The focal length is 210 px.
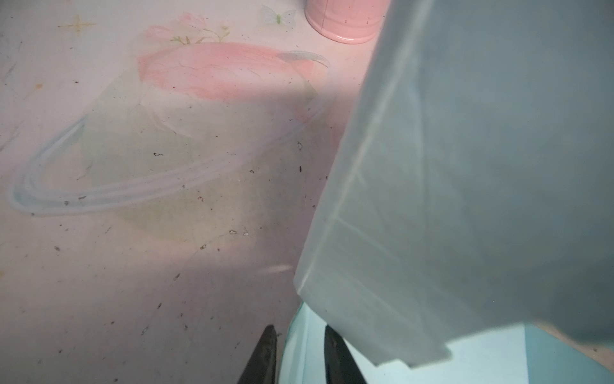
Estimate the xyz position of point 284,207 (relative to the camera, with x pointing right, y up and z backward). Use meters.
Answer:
(-0.012, 0.001, -0.168)

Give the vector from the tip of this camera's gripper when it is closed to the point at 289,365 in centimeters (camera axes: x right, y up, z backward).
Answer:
(-0.4, -3.6, -3.5)

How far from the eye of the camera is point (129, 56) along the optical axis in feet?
0.674

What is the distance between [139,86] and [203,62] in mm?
61

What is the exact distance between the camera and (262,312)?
139 millimetres

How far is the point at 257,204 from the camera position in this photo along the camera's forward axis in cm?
16.6

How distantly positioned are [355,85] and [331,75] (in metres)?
0.028

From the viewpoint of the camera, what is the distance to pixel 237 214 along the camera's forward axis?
16.1 centimetres

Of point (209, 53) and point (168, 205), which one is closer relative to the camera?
point (168, 205)

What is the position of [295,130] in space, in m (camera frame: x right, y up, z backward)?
(-0.003, 0.067, -0.198)

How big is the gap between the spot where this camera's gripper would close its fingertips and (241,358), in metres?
0.057

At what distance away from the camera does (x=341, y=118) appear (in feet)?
0.691

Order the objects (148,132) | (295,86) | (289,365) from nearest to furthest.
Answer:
(289,365) < (148,132) < (295,86)

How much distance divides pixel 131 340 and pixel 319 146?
18.3cm

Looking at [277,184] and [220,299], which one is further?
[277,184]

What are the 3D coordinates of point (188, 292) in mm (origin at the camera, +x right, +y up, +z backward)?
(-71, -49, -138)

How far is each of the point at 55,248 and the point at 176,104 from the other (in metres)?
0.131

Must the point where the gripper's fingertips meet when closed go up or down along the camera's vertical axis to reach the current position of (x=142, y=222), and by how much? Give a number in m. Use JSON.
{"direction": "up", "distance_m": 0.043}

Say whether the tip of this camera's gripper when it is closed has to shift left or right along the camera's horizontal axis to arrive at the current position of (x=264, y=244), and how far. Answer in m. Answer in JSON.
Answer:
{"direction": "left", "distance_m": 0.024}

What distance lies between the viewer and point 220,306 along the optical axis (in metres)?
0.137

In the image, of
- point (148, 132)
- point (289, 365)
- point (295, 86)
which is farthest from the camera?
point (295, 86)

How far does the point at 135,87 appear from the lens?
193 millimetres

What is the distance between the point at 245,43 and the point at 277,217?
7.47 inches

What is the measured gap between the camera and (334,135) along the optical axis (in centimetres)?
20.2

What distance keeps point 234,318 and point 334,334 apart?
7.7 centimetres

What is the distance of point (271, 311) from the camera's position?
0.140m
